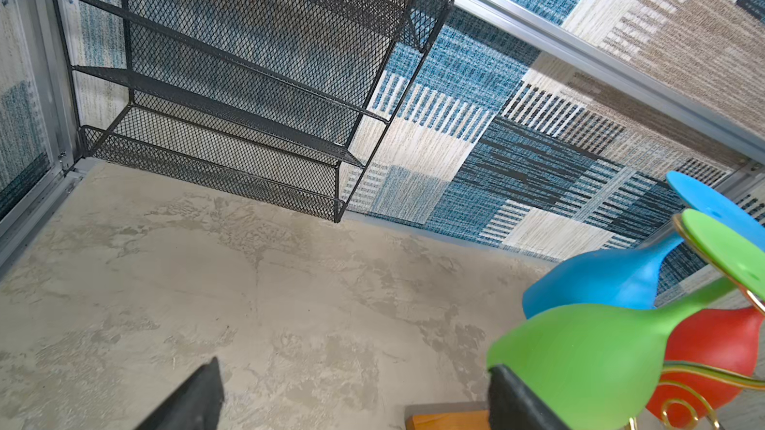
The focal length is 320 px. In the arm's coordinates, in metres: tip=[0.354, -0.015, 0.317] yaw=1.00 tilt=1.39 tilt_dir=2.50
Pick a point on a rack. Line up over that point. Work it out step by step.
Rack: at (267, 13)
Going straight down, the gripper lands: below the image
Error right in the image: about -0.106 m
Error up in the image: about 0.435 m
Image right, in the arm's axes = (cos(yaw), sin(yaw)) = (cos(1.00), sin(1.00)) = (0.540, 0.841)
Image up, in the arm's axes = (-sin(yaw), cos(yaw)) = (-0.841, 0.540)
Move = error right * image right + error up * image up = -0.106 * (0.540, 0.841) + 0.435 * (-0.841, 0.540) = (-0.423, 0.146) m
Target = tip + move = (0.354, -0.015) + (-0.423, 0.146) = (-0.069, 0.131) m
Length of the move = sqrt((-0.423)^2 + 0.146^2) = 0.447 m
Lined up before the move (within 0.02 m)? 0.447 >= 0.02, so no
